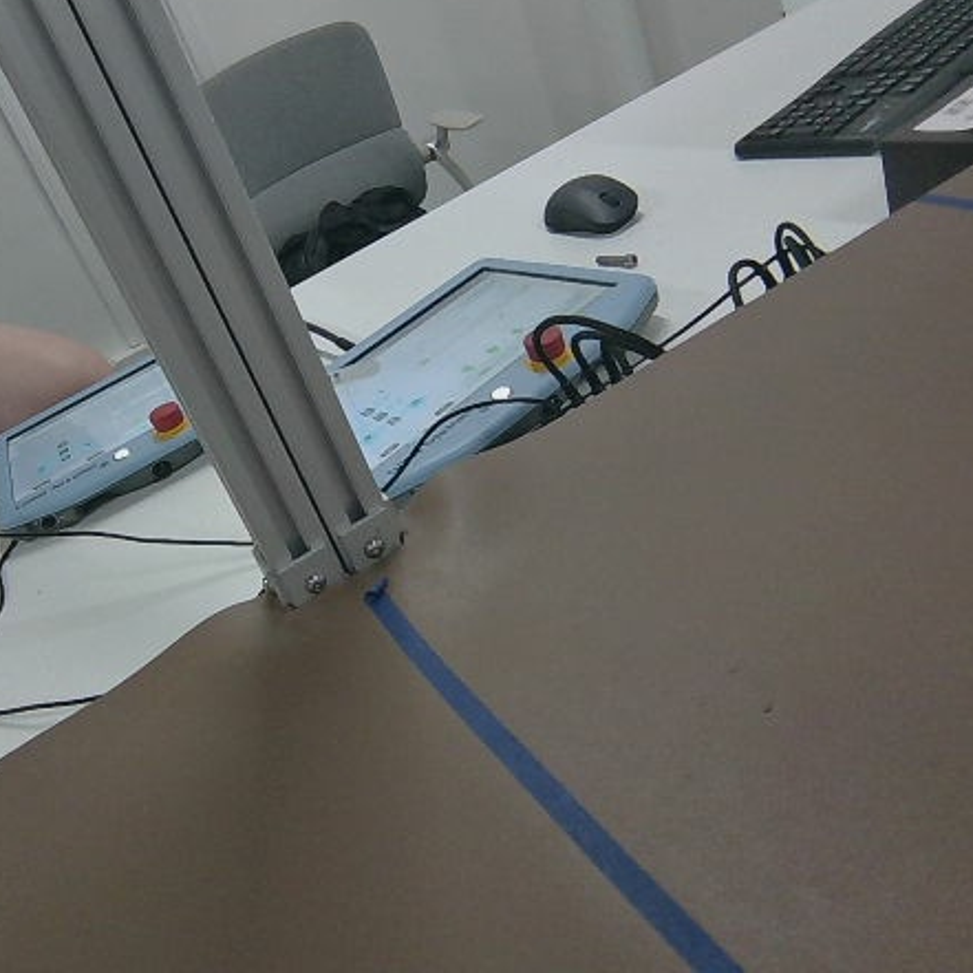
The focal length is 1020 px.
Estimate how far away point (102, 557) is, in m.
0.80
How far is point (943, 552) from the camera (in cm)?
36.3
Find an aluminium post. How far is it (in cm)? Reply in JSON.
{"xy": [274, 424], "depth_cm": 44.4}
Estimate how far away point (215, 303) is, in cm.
41.8
